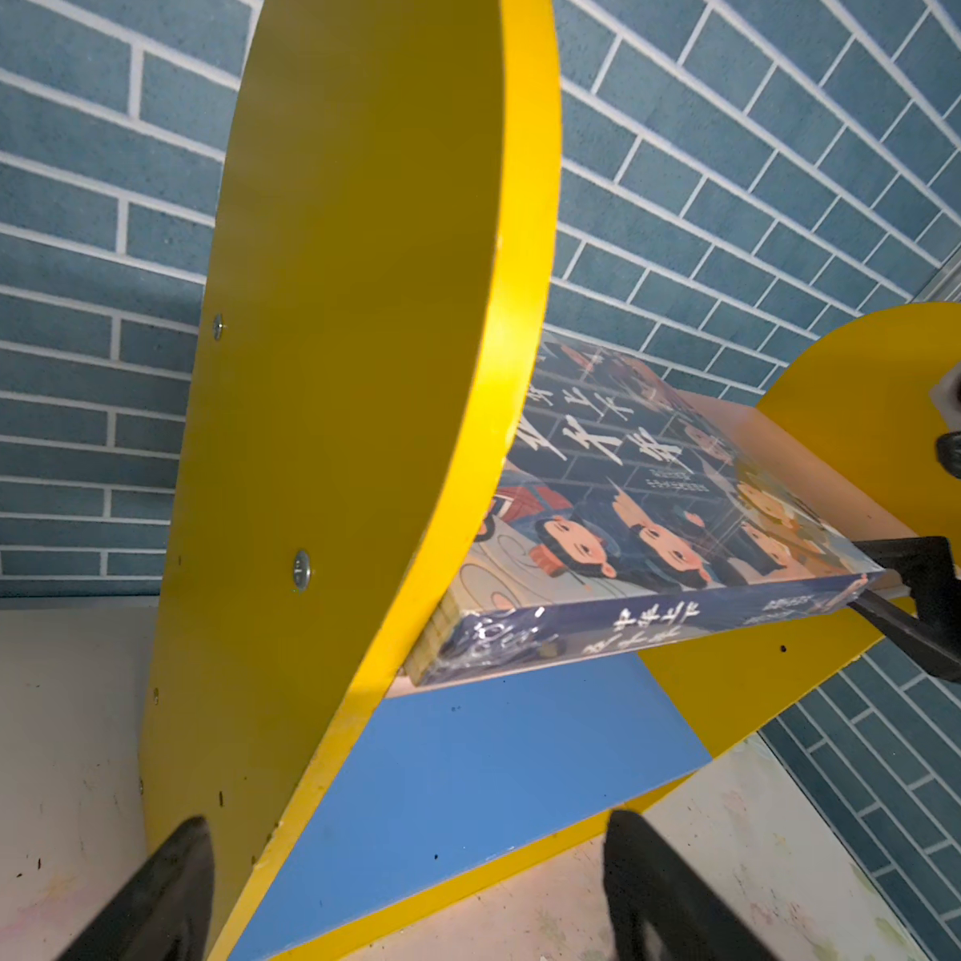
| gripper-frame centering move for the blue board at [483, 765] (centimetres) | 7 to the right, 27 down |
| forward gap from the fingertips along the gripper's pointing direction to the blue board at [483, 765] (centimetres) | 25 |
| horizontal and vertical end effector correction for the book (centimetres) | 7 to the right, 1 up |
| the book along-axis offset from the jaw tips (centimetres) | 8 |
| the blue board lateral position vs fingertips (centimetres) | 7 to the right |
